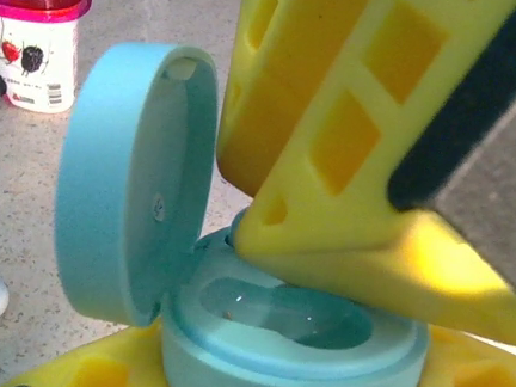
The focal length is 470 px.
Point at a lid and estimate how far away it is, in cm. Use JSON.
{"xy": [137, 131], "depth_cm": 5.2}
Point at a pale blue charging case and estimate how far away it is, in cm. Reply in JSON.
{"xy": [283, 373], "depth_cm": 5.2}
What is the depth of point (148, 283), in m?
0.066
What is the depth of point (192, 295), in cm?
6.5
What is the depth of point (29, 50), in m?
0.354
